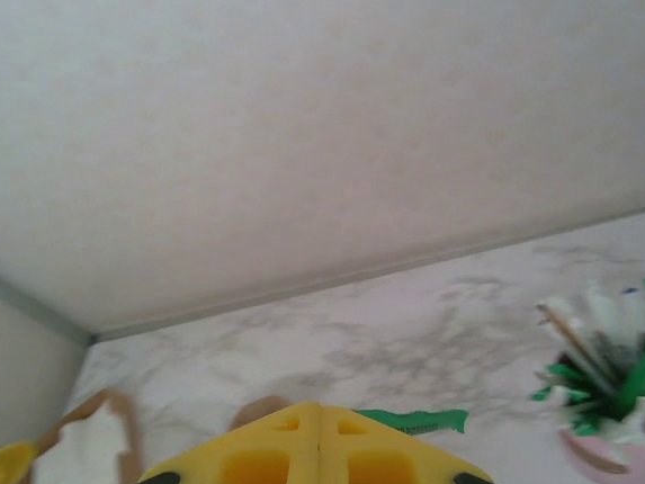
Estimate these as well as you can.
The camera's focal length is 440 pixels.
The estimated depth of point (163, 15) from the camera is 46.0 cm.
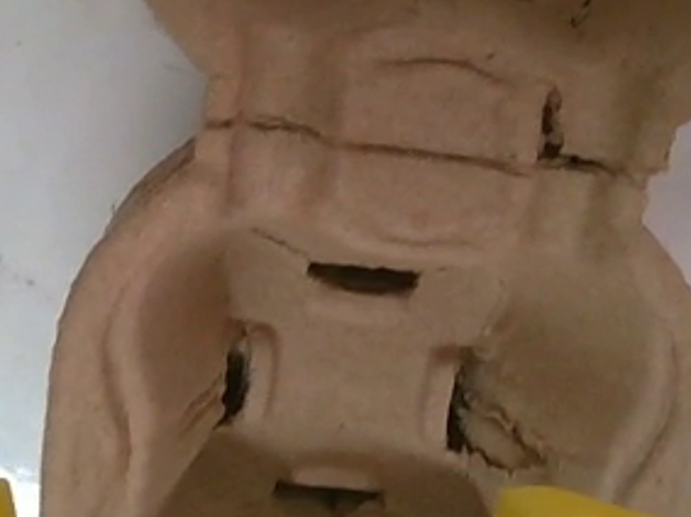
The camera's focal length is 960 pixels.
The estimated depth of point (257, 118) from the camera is 14.4 cm.
